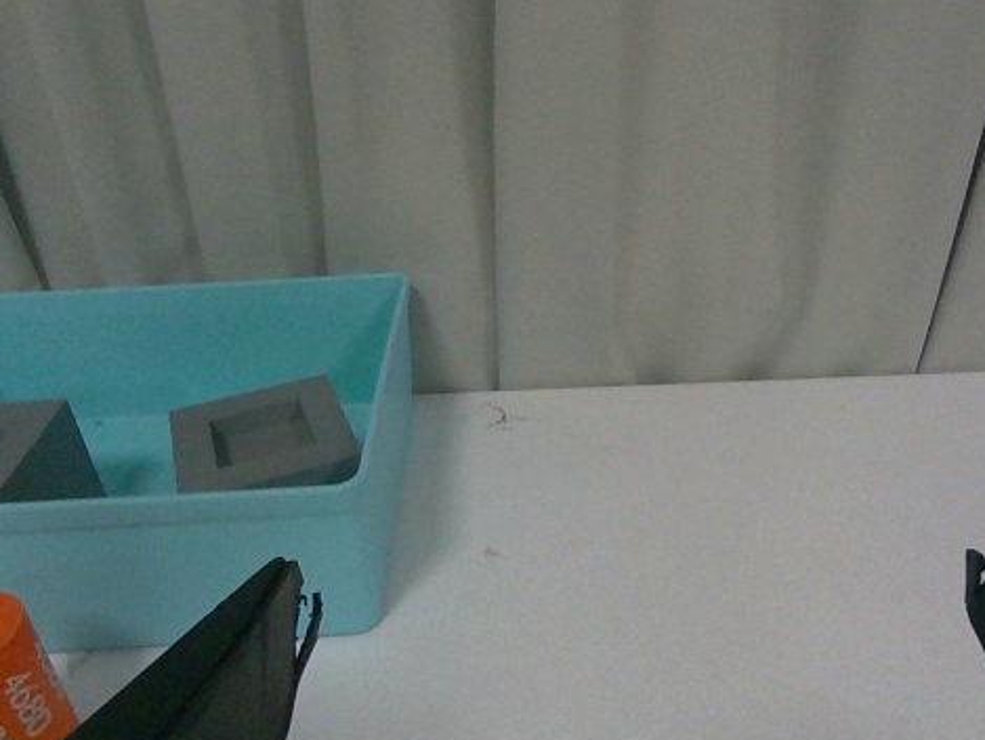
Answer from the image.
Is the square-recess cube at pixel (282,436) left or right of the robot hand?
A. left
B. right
A. left
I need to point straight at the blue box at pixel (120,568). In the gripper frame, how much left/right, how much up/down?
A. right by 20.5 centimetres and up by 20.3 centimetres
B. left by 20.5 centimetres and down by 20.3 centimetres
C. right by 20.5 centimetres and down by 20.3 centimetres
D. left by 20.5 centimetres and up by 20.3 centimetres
B. left by 20.5 centimetres and down by 20.3 centimetres
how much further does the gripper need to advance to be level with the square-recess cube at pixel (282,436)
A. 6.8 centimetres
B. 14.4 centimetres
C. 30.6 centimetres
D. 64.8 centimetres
C. 30.6 centimetres
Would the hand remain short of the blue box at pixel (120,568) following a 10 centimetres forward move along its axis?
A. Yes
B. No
A. Yes
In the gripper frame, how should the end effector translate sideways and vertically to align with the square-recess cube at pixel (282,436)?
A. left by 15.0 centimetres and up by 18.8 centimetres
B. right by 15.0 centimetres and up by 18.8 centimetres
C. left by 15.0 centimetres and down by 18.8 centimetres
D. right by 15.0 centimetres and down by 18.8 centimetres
C. left by 15.0 centimetres and down by 18.8 centimetres
